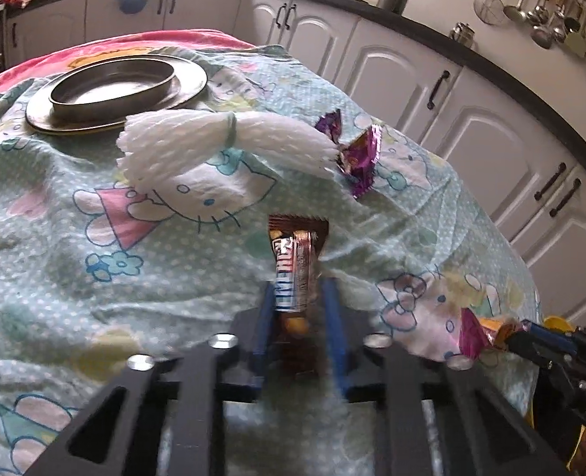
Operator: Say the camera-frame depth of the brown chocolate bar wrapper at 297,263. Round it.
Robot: ~0.13 m.
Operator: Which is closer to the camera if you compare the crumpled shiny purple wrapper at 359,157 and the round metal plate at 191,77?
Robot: The crumpled shiny purple wrapper.
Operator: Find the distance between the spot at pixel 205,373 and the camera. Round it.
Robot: ~0.07 m.
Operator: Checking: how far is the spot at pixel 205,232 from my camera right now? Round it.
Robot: ~0.14 m.
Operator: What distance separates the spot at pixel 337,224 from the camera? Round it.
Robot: ~0.17 m.
